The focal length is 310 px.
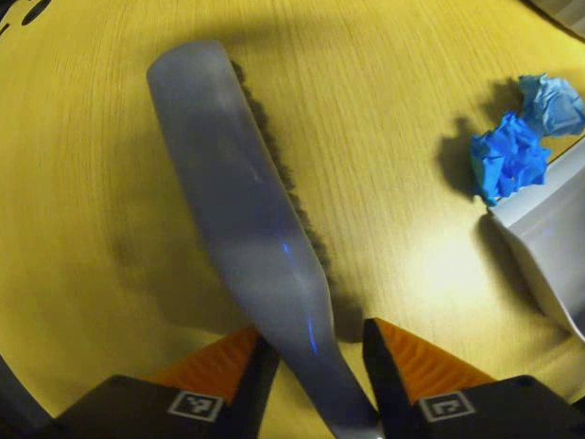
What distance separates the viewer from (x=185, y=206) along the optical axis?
15.0 cm

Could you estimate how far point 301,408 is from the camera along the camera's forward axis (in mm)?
153

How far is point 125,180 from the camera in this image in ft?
0.502

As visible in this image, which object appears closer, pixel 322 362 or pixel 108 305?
pixel 322 362

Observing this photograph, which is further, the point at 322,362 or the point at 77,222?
the point at 77,222

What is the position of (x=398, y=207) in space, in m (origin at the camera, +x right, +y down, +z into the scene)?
(0.052, -0.006, 0.143)

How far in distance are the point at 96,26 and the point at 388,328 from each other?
11.35 inches

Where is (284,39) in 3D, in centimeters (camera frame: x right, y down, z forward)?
(-0.7, -11.1, 13.9)

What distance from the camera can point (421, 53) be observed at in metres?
0.132

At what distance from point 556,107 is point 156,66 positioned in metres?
0.191

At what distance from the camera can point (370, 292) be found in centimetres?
14.8

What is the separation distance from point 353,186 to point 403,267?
0.053 meters

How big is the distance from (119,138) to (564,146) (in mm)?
272

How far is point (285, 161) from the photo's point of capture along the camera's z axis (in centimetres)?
14.5

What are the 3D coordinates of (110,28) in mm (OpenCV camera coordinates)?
(-136, -146, 144)

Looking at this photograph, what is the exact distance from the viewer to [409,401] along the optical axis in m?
0.070

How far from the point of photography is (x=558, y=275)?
5.14 inches

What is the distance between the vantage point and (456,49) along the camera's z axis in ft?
0.425

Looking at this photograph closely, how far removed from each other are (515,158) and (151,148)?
188 millimetres

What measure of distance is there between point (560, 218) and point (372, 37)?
16.6cm
